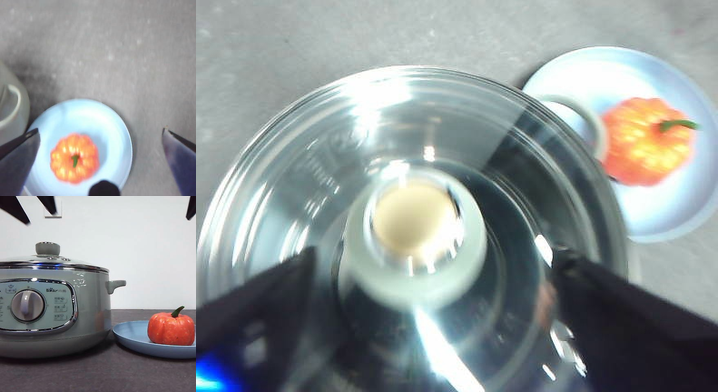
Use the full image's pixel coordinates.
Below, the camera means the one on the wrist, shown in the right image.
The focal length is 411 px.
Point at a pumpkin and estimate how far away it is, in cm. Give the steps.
Location: (648, 141)
Opposite edges: (648, 98), (648, 185)
Size in pixels = 185 - 98 = 87 px
Physical size ≈ 7.8 cm
Depth = focal length · physical size / size in pixels = 411 · 7.8 / 87 = 36.8 cm
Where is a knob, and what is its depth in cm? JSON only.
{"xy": [412, 240], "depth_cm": 18.1}
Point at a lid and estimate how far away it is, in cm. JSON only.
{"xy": [302, 192], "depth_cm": 29.1}
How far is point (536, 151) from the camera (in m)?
0.274
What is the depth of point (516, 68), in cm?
44.6
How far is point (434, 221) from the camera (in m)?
0.183
